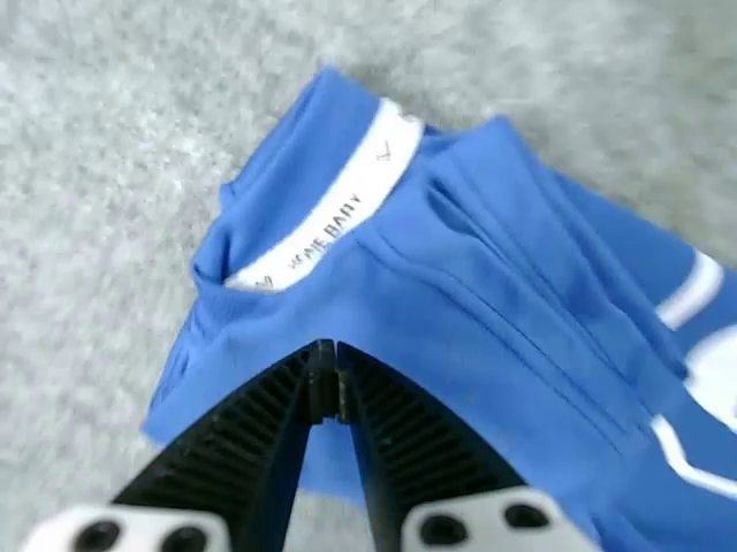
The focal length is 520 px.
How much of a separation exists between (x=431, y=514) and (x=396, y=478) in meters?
0.012

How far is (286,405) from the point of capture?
0.355ft

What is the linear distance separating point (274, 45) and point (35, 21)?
2.72 inches

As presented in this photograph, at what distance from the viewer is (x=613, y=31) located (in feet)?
0.496

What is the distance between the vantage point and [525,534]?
7.2 centimetres

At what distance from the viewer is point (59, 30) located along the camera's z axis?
15.2 cm

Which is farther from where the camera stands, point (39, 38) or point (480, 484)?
point (39, 38)

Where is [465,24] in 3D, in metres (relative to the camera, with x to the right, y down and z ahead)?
(0.032, -0.070, 0.152)

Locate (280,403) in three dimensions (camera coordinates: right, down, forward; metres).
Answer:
(-0.015, 0.028, 0.108)

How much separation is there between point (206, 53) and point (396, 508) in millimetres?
133

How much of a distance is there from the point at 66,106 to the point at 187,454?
119mm

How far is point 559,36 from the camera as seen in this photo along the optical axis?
0.152 meters

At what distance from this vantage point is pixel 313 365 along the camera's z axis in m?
0.122

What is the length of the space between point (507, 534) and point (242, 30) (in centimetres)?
14.3

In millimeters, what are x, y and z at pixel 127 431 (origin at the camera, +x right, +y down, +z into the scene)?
(-82, 59, 190)

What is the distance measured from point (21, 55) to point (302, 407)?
0.133 m

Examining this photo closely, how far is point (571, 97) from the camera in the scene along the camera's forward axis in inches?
6.17

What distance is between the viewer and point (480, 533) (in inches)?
2.83

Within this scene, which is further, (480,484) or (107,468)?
(107,468)

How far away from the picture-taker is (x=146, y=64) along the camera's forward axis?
0.506 feet

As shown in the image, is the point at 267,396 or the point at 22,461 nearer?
the point at 267,396
